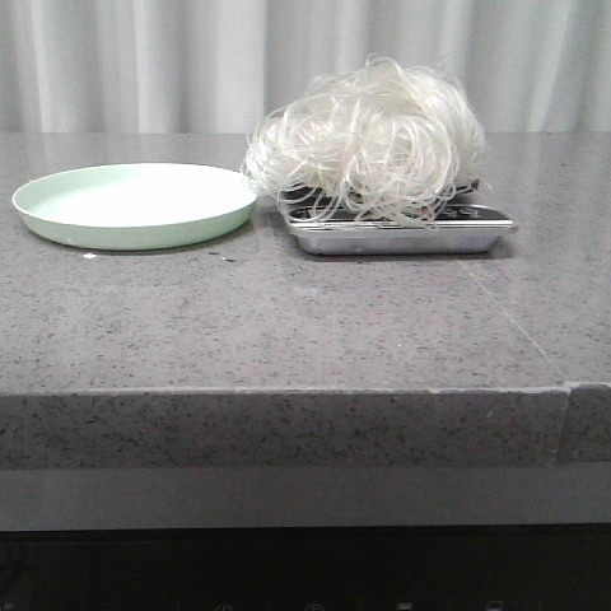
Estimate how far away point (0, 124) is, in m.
0.875
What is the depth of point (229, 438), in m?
0.268
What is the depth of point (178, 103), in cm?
88.8
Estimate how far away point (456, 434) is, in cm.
26.7
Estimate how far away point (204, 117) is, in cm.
89.5
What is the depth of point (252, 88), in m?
0.822
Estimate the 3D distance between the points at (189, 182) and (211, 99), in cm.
36.0
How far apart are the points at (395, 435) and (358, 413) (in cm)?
2.0
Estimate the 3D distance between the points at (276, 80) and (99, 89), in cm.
25.5
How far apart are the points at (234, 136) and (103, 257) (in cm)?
49.8
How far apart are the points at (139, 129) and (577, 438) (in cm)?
71.0
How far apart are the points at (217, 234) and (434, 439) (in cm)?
21.5
